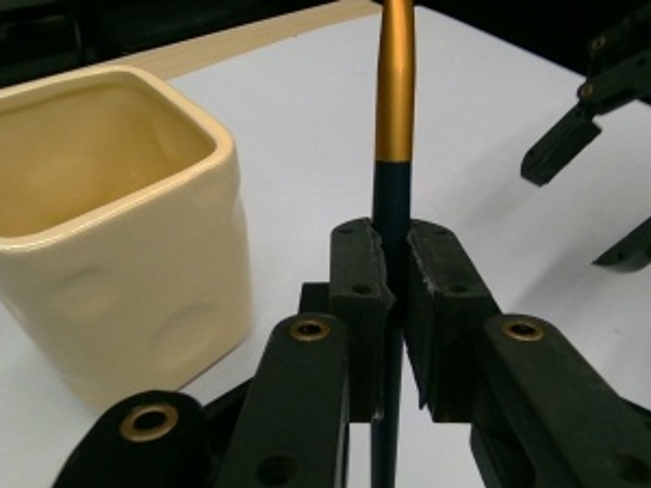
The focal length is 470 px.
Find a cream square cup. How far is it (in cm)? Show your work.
Position in the image: (74, 168)
Endpoints: (26, 84), (211, 362)
Size in the image = √((211 - 26)² + (362 - 84)²) = 334 px
True size ≈ 12.9 cm
Depth = focal length × true size / size in the image = 470 × 12.9 / 334 = 18.2 cm
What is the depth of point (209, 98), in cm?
38.1
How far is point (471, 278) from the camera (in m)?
0.083
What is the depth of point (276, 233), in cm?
28.8
